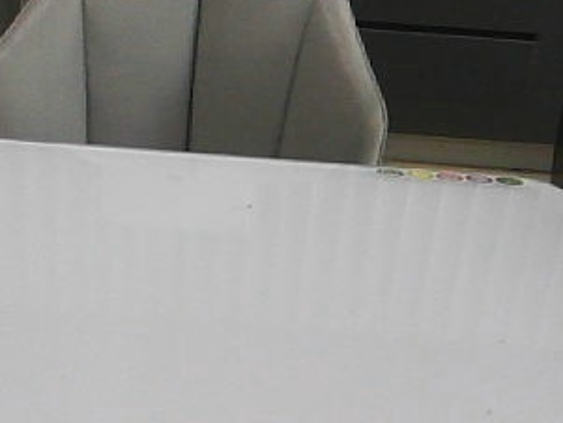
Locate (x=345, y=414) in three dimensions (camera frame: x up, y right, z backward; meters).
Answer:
(-0.106, 0.033, -0.478)

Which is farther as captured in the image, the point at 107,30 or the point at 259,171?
the point at 107,30

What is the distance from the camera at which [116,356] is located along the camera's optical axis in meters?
0.509

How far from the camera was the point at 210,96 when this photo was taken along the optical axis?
1.147m

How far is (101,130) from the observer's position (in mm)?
1129

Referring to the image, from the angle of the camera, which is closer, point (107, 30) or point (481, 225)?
point (481, 225)

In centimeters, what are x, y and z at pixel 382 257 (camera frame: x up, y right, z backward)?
(-3.4, 7.4, -68.2)

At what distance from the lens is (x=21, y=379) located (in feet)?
1.565

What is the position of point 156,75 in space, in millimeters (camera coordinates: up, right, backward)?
(166, -154, -1140)

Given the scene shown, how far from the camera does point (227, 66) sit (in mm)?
1135

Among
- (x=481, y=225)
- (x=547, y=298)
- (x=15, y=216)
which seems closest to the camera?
(x=547, y=298)

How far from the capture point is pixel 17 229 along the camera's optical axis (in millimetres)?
666

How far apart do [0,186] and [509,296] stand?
40.7cm

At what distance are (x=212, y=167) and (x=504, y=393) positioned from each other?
1.312 feet

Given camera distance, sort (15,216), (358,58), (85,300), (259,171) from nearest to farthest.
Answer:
1. (85,300)
2. (15,216)
3. (259,171)
4. (358,58)

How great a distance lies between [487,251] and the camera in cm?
70.8

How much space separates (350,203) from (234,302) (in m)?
0.222

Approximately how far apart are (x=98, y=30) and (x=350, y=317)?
0.658 metres

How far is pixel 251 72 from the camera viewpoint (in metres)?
1.124

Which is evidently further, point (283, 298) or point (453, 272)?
point (453, 272)

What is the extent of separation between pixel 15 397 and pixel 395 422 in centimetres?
19.6

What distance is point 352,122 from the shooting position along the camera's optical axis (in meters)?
1.039

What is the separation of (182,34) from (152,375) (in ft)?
2.368
